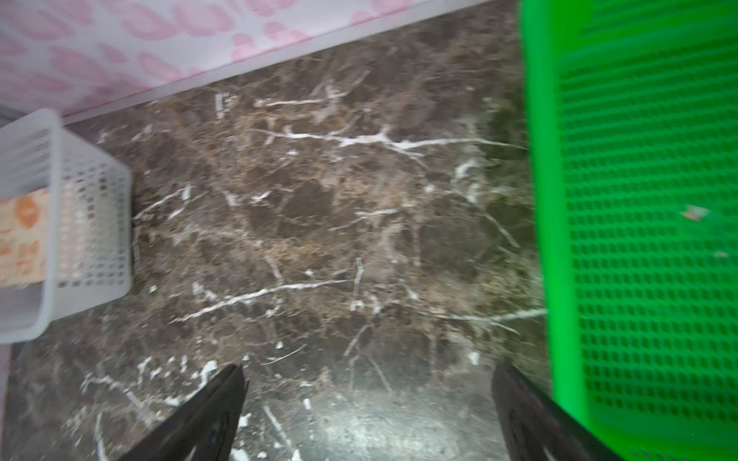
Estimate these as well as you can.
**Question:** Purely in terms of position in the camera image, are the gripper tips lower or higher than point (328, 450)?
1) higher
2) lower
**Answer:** 1) higher

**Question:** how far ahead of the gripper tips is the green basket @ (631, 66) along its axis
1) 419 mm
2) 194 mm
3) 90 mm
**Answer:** 2) 194 mm

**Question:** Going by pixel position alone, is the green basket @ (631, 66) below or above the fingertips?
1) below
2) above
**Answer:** 2) above

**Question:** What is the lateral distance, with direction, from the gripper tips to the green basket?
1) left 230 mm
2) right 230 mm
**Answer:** 2) right 230 mm

